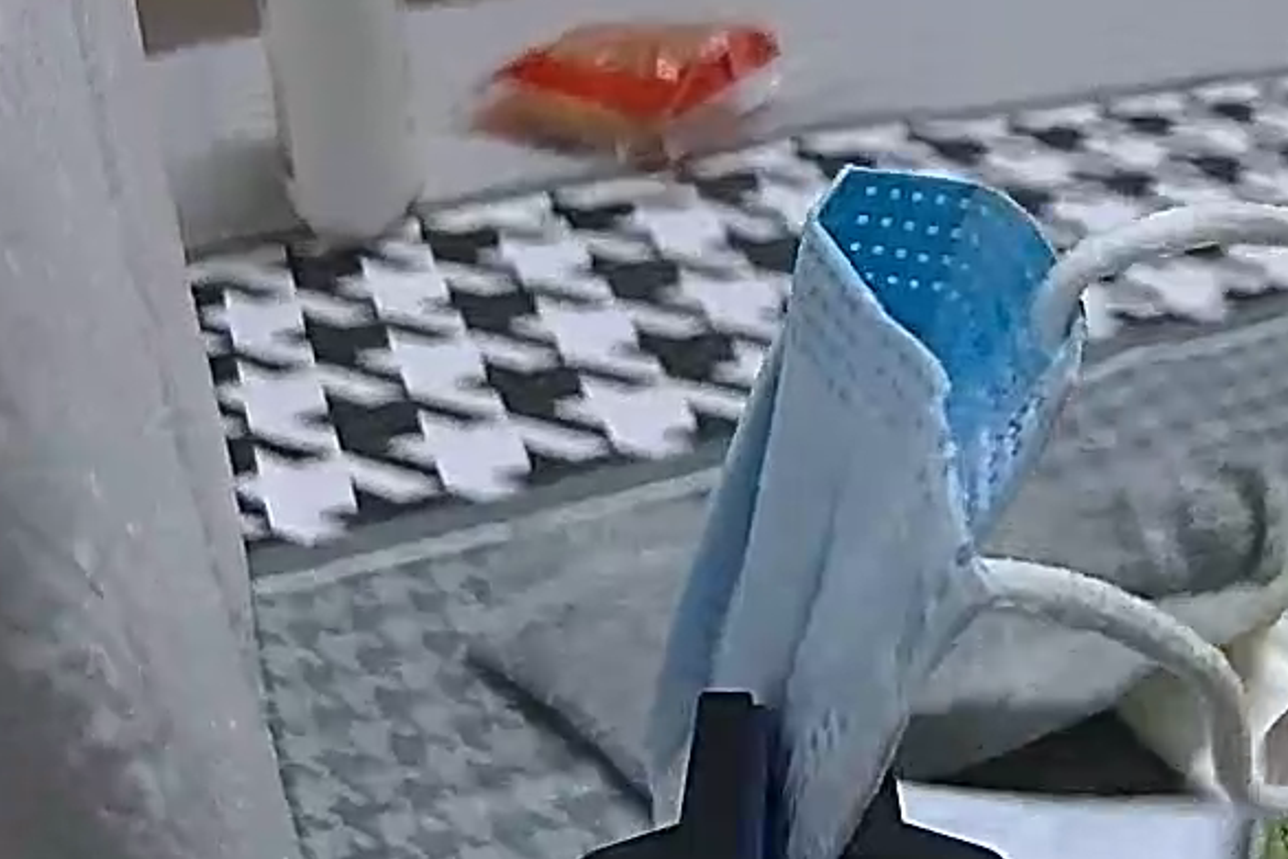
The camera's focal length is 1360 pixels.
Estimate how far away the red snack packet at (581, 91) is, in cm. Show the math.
Real span ≈ 7.5 cm
Edges: (489, 91), (744, 91)
Span in the image = 744 − 489 = 255 px
Depth = focal length × real span ÷ span in the image = 1360 × 7.5 ÷ 255 = 40.0 cm
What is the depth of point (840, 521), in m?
0.097
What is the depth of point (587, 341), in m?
0.304
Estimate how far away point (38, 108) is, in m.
0.089
